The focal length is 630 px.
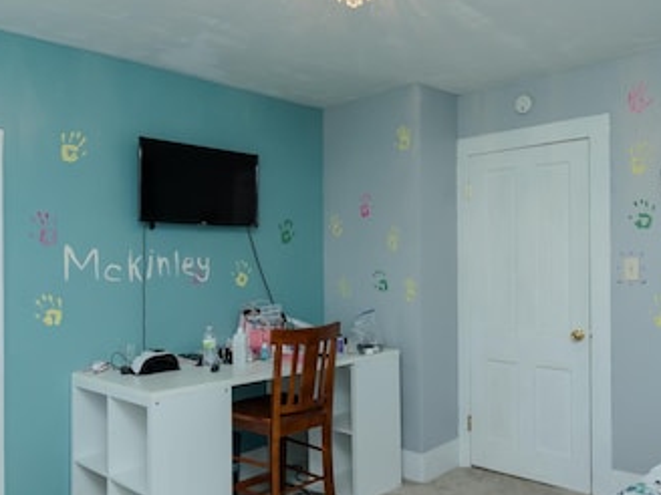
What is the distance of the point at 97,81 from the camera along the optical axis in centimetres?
317

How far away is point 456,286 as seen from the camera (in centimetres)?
388

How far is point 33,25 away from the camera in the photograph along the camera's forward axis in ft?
9.25

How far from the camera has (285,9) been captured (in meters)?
2.62

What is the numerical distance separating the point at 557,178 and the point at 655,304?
2.85ft

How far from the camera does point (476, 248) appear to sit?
3819 millimetres

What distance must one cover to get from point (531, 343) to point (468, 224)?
82cm

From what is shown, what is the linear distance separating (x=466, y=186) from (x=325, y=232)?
38.2 inches

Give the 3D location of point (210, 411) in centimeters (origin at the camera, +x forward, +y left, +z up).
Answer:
(268, 51, -71)

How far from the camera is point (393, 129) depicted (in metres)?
3.79

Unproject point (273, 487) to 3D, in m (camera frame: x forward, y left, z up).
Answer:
(2.78, 0.26, -1.09)

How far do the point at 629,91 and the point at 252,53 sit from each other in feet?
6.28

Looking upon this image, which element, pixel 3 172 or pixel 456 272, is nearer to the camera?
pixel 3 172

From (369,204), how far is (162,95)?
1.36 m

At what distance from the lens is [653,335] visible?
3.07 metres

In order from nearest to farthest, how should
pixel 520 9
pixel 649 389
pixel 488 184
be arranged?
1. pixel 520 9
2. pixel 649 389
3. pixel 488 184

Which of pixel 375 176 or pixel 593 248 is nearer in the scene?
pixel 593 248

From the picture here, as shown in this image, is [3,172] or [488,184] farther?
[488,184]

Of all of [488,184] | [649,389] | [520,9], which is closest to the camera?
[520,9]

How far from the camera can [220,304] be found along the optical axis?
11.9ft

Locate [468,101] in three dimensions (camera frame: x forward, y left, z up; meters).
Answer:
(3.87, -0.85, 0.89)

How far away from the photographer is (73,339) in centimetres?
302

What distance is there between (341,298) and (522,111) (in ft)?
5.21
